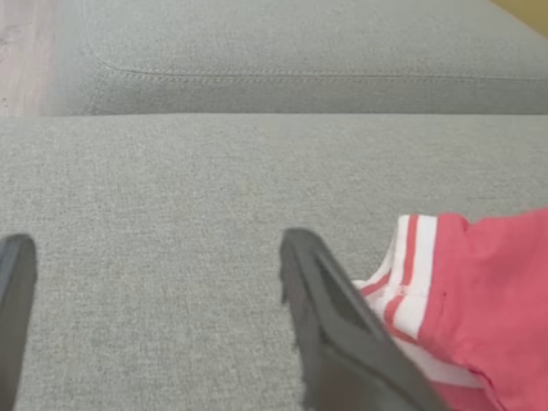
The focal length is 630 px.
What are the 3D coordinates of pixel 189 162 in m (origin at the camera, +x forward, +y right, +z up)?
(0.364, -0.050, 0.025)

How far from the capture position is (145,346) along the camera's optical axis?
0.783ft

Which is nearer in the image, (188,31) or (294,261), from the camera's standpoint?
(294,261)

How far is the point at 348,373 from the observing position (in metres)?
0.082

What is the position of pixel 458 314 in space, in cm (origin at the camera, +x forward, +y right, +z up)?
(21.7, 5.8, -3.5)

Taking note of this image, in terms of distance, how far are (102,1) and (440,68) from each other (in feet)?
1.198

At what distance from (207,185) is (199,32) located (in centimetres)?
32.3

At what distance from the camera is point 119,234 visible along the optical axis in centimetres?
29.3

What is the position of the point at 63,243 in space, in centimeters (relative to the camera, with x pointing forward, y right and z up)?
(28.2, -9.8, -1.8)

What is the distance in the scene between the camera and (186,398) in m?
0.223

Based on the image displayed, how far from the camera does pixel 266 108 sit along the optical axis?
1.992 ft

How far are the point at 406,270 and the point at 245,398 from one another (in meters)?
0.074

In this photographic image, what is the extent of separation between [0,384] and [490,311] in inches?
6.94

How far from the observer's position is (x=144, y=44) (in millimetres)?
596

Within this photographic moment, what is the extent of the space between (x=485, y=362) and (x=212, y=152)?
21.9cm

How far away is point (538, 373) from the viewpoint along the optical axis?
0.205 m

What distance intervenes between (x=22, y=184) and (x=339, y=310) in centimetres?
27.2

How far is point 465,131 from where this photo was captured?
0.458 meters

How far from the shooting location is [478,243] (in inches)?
9.59
